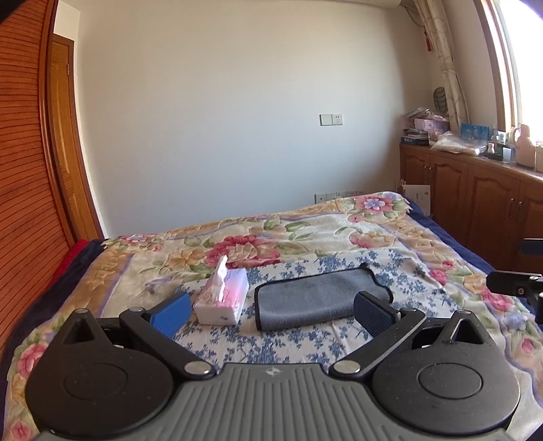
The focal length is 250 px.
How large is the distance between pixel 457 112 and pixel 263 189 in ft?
5.160

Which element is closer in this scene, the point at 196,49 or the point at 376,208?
the point at 376,208

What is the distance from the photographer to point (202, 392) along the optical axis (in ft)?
0.164

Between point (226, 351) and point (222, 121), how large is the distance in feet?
5.156

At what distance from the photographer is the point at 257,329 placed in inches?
19.51

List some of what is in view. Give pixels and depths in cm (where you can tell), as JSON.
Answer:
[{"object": "tissue box", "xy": [222, 296], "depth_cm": 52.3}, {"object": "floral blanket", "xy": [305, 230], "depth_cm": 98.7}, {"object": "blue-flowered cloth", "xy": [282, 343], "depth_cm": 45.4}, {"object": "grey towel", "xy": [317, 299], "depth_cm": 55.7}, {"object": "wooden wardrobe", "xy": [26, 169]}]

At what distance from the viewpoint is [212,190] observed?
70.98 inches

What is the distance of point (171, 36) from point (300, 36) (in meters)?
0.941

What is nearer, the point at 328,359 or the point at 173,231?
the point at 328,359

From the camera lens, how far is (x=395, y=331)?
0.078 metres

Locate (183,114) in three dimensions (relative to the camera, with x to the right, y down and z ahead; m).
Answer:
(-0.643, -0.851, 1.552)

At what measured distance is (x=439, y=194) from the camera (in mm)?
1426

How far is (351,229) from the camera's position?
0.934m

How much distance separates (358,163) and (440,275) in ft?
4.629

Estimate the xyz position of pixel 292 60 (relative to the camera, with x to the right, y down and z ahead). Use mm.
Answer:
(126, -1236, 1482)

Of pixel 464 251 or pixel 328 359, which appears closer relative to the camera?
pixel 328 359

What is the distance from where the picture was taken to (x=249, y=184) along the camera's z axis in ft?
5.961

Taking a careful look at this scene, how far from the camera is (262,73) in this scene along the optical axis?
150.1cm
